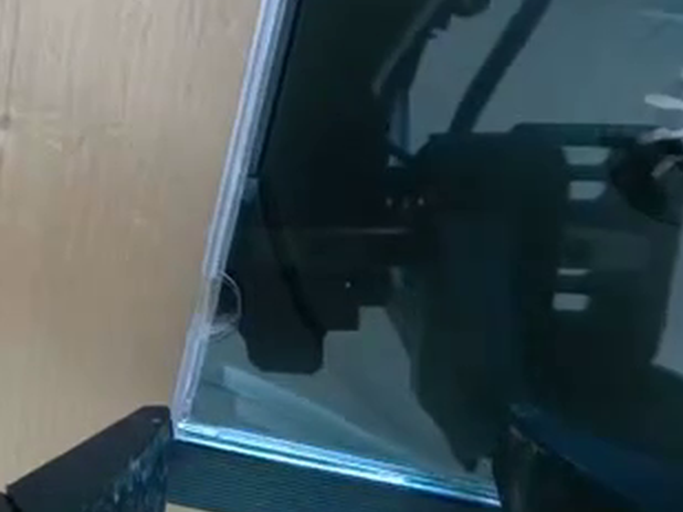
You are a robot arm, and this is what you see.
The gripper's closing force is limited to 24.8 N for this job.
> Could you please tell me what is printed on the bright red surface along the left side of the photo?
The surface there is light tan, not red.
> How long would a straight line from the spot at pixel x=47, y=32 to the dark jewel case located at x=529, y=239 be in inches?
2.9
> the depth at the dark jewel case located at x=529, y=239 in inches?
4.3
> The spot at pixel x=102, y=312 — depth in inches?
4.1
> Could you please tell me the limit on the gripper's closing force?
The gripper's closing force is limited to 24.8 N.
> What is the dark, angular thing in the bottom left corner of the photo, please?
Probably a gripper finger
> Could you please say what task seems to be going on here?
The gripper seems to be reaching for or handling a flat, glossy case on a light tan surface.
